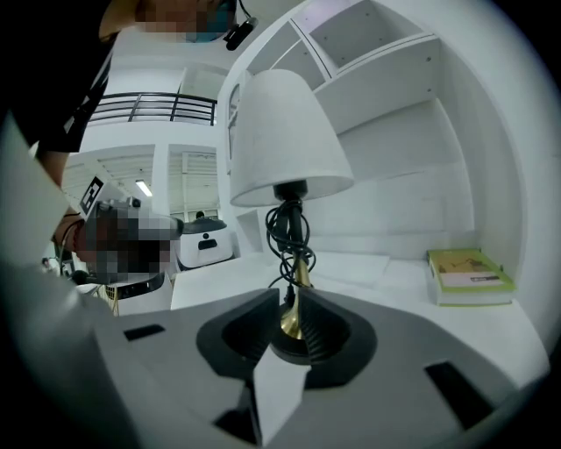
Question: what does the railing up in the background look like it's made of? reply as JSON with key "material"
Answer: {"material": "metal"}

Question: dist the table lamp @ (287, 131) to the spot at pixel (175, 205) (cm)? Just the number.
Answer: 488.8

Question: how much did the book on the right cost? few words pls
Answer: Can't tell from the photo.

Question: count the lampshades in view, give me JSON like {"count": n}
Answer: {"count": 1}

